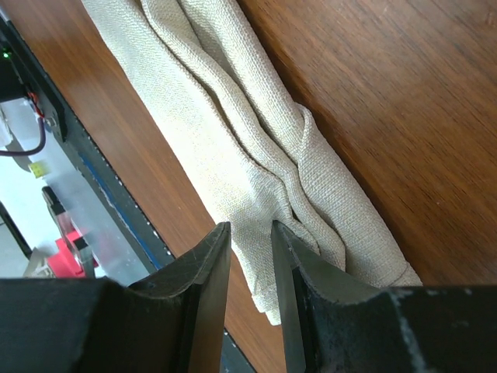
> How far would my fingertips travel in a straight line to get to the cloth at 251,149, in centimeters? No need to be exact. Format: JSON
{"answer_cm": 5}
